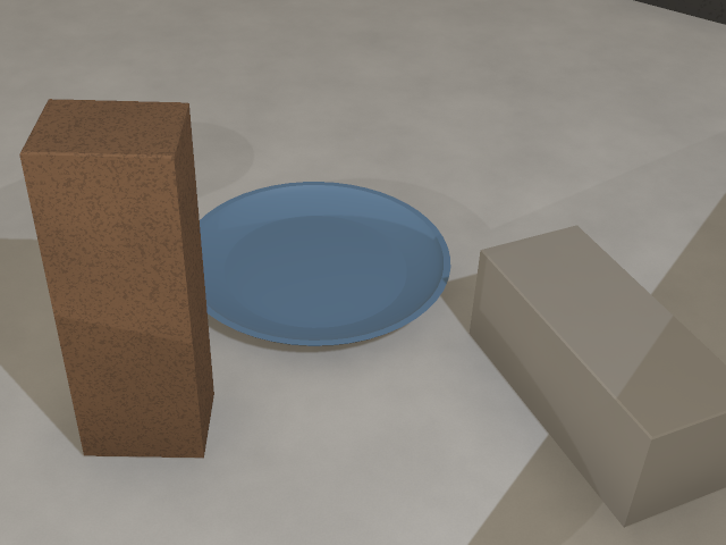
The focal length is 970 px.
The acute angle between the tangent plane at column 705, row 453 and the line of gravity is 0°.
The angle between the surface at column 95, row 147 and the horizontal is 0°.
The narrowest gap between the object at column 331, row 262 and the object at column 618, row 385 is 2.3 cm.
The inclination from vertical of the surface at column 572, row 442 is 0°.
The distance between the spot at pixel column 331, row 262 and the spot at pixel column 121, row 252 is 21.1 cm.
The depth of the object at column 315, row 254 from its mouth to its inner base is 1.0 cm.
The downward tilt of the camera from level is 38°.
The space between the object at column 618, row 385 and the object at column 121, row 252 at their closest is 14.6 cm.
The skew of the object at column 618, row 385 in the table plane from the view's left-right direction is 66°.
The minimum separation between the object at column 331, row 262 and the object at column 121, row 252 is 3.6 cm.
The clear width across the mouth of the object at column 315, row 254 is 15.2 cm.
